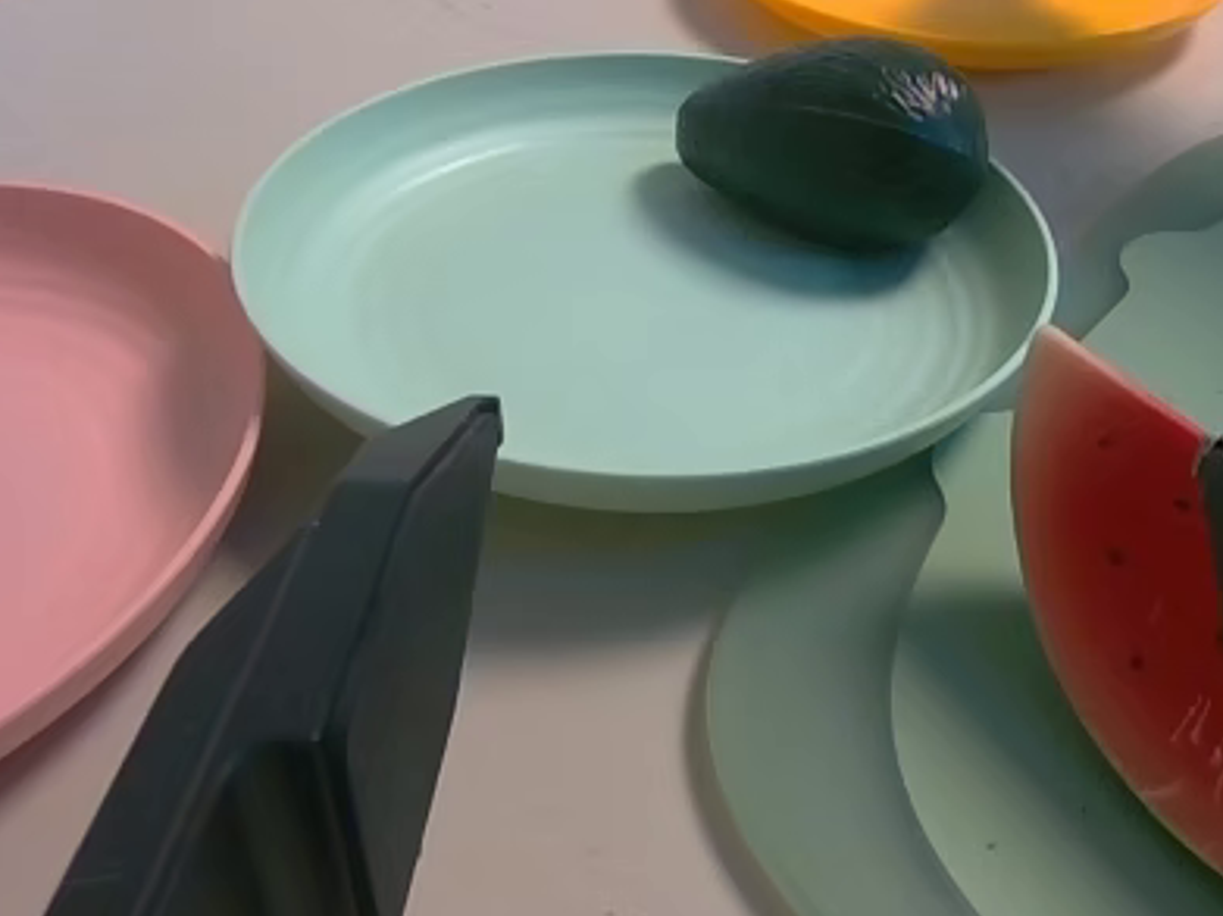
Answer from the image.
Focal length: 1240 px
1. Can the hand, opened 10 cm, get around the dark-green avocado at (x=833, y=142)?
Yes
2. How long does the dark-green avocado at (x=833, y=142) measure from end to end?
Roughly 8.2 cm
